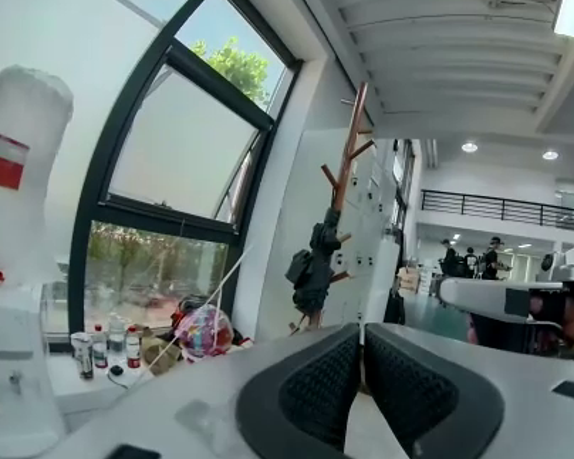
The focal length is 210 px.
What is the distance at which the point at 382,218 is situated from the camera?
5.598 feet

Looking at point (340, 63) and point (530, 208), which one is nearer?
point (340, 63)

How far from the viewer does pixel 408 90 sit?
69.06 inches

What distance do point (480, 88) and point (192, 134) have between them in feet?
8.107

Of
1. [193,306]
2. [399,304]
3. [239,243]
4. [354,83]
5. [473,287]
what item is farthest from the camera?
[399,304]

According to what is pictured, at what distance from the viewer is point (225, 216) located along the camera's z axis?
160.7cm

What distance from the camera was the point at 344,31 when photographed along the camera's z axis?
1319 millimetres

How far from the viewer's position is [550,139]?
3.280 feet

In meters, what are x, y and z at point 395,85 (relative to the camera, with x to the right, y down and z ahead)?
(1.045, -1.533, 1.778)

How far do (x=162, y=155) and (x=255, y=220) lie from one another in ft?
2.242

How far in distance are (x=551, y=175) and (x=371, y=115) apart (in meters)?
6.949

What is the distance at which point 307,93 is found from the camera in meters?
1.441

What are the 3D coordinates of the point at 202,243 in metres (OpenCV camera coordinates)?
(-0.556, 0.093, 1.450)

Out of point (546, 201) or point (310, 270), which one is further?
point (546, 201)

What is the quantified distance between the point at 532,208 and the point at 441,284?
8211 millimetres

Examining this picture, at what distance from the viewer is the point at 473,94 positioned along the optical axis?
135.6 centimetres

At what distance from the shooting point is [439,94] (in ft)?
5.235

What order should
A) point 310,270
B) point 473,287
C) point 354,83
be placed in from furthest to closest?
point 354,83 > point 310,270 > point 473,287

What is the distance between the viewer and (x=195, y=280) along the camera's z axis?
1.488 meters

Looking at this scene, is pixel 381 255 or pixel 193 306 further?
pixel 381 255

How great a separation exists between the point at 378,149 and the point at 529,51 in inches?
82.37

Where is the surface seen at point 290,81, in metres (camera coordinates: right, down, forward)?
(-0.034, -1.171, 1.539)

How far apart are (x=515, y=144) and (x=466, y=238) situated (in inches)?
186.75
